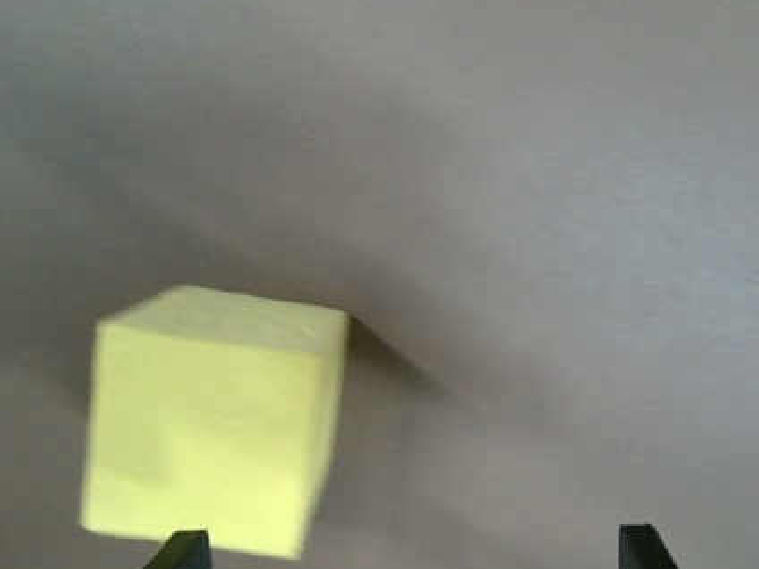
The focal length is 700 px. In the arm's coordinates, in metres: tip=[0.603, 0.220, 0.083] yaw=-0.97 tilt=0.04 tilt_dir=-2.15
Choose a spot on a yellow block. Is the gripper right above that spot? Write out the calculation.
Yellow block: at (213, 383)
Spot straight below the gripper: (426, 411)
Offset right in the image ~ -0.056 m
Offset up in the image ~ 0.028 m
Image right, in the arm's axes = (cos(yaw), sin(yaw)) = (cos(-0.97), sin(-0.97)) = (0.565, -0.825)
Image up, in the arm's axes = (-sin(yaw), cos(yaw)) = (0.825, 0.565)
Move = offset right * image right + offset up * image up = -0.056 * (0.565, -0.825) + 0.028 * (0.825, 0.565) = (-0.009, 0.062) m
Goal = tip + move = (0.603, 0.220) + (-0.009, 0.062) = (0.594, 0.282) m
Length of the move = sqrt((-0.009)**2 + 0.062**2) = 0.063 m
Lined up (within 0.02 m)? 0.063 >= 0.02, so no
